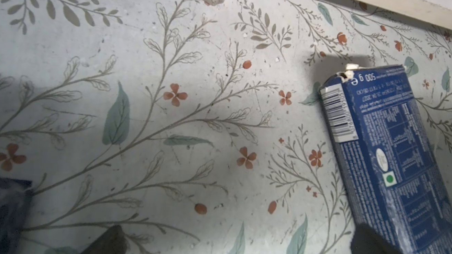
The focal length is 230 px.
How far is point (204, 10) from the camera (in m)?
0.171
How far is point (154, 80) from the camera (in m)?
0.148
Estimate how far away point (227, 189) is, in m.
0.150
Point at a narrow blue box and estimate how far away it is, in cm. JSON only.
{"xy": [399, 201], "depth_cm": 15.2}
